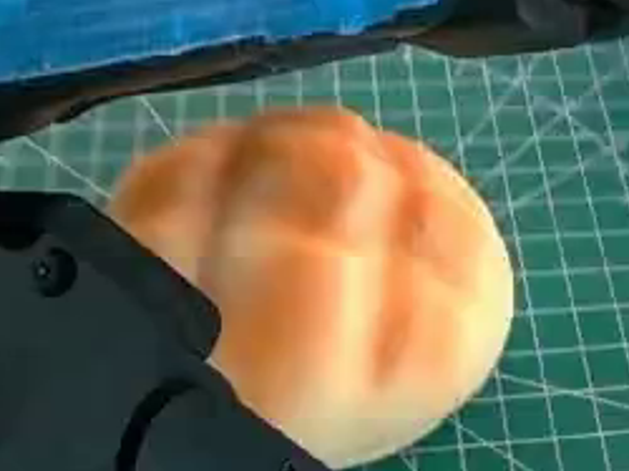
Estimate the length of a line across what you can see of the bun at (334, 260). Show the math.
Actual span ≈ 6.1 cm
Edge pixels: (236, 121), (445, 418)
Apparent span = √((445 - 236)² + (418 - 121)²) = 363 px
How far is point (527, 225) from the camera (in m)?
0.230
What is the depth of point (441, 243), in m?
0.164
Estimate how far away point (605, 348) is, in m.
0.212
